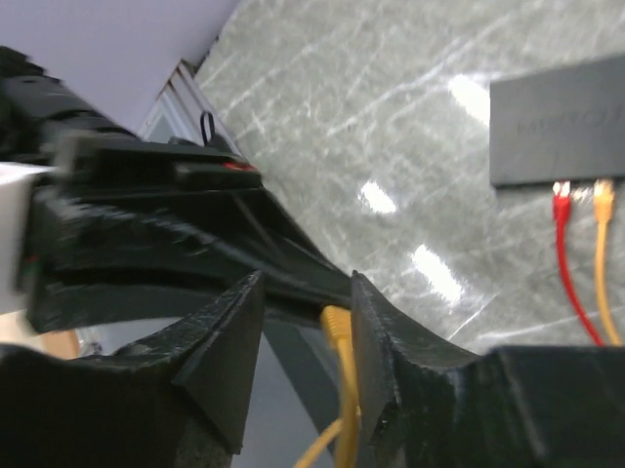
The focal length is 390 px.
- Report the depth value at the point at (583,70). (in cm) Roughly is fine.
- ~31 cm
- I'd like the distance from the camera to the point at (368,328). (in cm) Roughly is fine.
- ~9 cm
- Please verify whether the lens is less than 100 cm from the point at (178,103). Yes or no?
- Yes
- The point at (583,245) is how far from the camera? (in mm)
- ~324 mm
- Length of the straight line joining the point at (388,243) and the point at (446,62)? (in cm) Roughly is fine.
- ~20 cm
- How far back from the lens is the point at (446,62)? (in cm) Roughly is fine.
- ~41 cm
